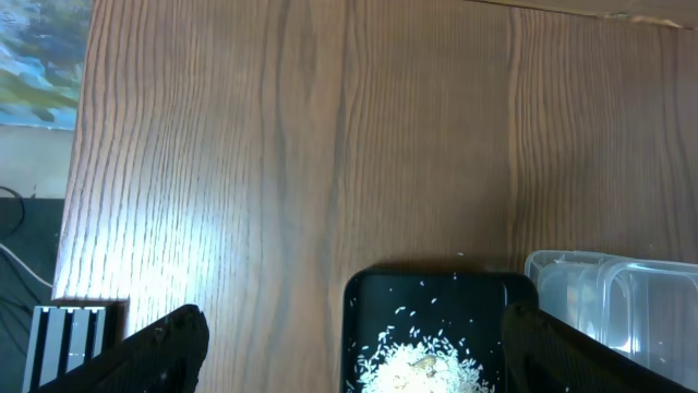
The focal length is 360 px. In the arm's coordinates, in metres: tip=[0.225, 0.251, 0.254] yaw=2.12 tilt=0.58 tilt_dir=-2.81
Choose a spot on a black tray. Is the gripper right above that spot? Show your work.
Black tray: pixel (473, 295)
Spot straight below the gripper: (313, 259)
Gap right in the image ≈ 0.167 m
Gap up in the image ≈ -0.038 m
Image right, in the arm's axes = (cos(yaw), sin(yaw)) = (cos(2.12), sin(2.12)) = (-0.522, 0.853)
Image up, in the arm's axes = (-sin(yaw), cos(yaw)) = (-0.853, -0.522)
Move = gap right · image right + gap up · image up = 0.167 · (-0.522, 0.853) + (-0.038) · (-0.853, -0.522) = (-0.055, 0.162) m
New position = tip + move = (0.225, 0.251) + (-0.055, 0.162) = (0.170, 0.413) m
Length of the move = √((-0.055)² + 0.162²) = 0.171 m
Lined up (within 0.02 m)? 0.171 ≥ 0.02, so no
